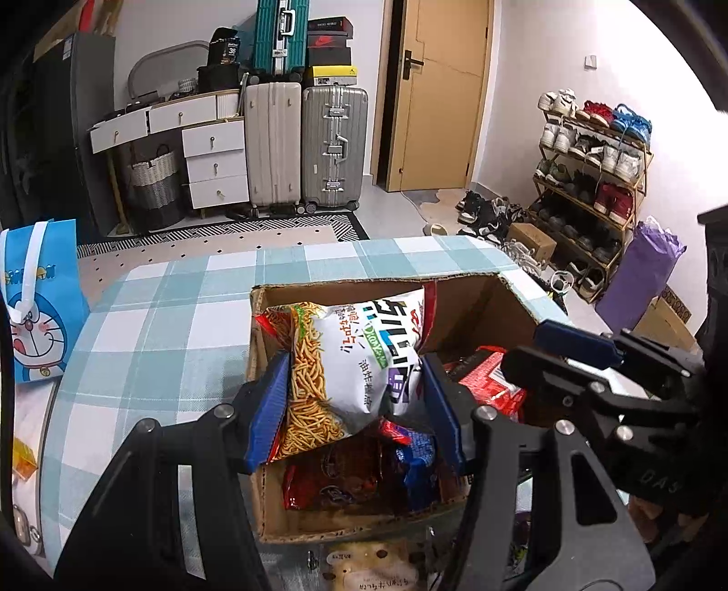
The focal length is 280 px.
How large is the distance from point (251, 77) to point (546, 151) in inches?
88.00

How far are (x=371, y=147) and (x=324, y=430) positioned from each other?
277.2 cm

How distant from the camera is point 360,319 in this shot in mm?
116

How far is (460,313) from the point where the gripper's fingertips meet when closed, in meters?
0.188

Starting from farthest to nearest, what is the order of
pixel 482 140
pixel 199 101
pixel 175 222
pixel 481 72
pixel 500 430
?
pixel 482 140 > pixel 481 72 > pixel 175 222 > pixel 199 101 > pixel 500 430

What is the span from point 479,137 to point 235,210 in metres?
2.571

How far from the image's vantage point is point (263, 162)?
1.579 m

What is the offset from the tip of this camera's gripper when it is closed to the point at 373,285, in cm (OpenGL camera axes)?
(1.6, 3.5, -11.0)

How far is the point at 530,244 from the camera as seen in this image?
1.557 m

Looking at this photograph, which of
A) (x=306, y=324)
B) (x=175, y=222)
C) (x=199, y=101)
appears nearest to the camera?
(x=306, y=324)

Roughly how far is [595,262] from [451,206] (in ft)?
4.497

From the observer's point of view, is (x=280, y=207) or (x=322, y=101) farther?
(x=280, y=207)

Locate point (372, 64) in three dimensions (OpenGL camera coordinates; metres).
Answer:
(0.158, 1.994, -1.942)

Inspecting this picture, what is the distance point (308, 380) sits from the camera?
102 mm

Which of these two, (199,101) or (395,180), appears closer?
(199,101)

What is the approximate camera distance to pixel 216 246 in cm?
146.6

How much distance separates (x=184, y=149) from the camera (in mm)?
1400

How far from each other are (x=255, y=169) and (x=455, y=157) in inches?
80.61

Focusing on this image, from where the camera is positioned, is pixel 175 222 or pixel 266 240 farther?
pixel 175 222

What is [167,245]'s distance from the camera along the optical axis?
4.864 ft

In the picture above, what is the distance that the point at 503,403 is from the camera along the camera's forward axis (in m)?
0.151

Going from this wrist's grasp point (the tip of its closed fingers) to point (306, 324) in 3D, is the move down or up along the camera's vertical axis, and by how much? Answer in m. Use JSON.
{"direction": "up", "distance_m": 0.019}

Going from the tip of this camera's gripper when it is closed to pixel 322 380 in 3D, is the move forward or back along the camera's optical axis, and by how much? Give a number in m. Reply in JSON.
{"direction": "back", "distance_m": 0.028}

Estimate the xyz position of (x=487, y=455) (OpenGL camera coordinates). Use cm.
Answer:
(3.3, -4.2, -5.4)

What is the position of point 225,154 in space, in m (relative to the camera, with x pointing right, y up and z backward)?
(-0.819, 0.827, -1.499)

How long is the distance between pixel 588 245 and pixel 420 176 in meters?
1.729

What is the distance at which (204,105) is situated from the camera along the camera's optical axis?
1.279m
